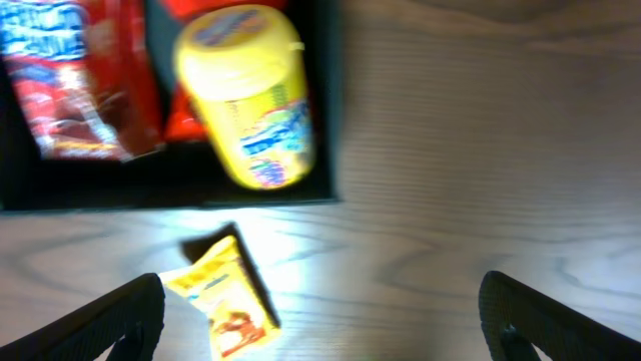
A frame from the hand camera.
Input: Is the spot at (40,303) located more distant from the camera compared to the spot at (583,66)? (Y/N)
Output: Y
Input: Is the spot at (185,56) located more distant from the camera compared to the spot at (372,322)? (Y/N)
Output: N
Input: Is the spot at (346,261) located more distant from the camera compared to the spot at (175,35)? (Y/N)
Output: Y
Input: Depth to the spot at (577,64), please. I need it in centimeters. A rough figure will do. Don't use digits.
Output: twenty-five centimetres
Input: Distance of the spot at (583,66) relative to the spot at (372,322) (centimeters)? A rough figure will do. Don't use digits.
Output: twenty-nine centimetres
